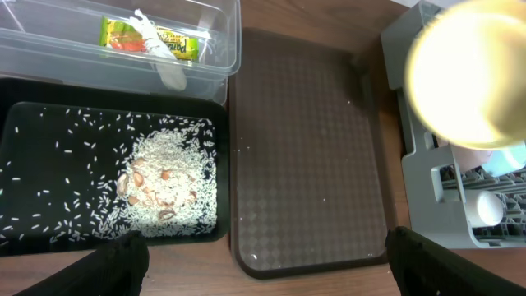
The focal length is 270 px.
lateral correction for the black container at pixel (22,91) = Left.
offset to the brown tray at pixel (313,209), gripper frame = Right 8 centimetres, down 20 centimetres, forward 27 centimetres.
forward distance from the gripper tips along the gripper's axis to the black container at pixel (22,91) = 23 centimetres.
